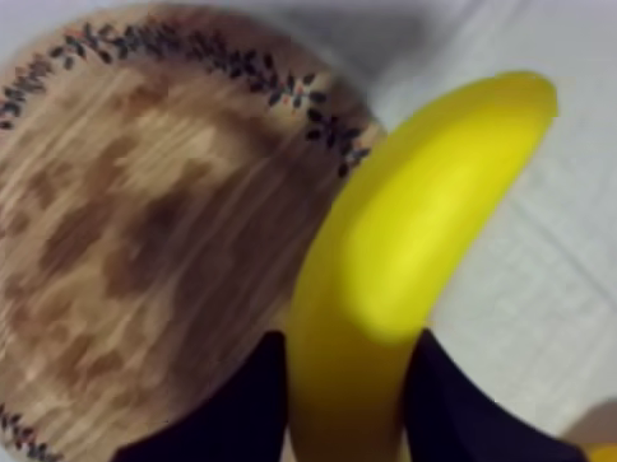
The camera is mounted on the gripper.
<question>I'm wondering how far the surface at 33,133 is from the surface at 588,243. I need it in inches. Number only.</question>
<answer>13.2</answer>
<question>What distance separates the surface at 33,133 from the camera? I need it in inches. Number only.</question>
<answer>9.4</answer>
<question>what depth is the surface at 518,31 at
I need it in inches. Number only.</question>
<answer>10.0</answer>
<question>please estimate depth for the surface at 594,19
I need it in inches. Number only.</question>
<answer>10.0</answer>
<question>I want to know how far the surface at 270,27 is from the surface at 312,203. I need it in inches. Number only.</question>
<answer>3.7</answer>
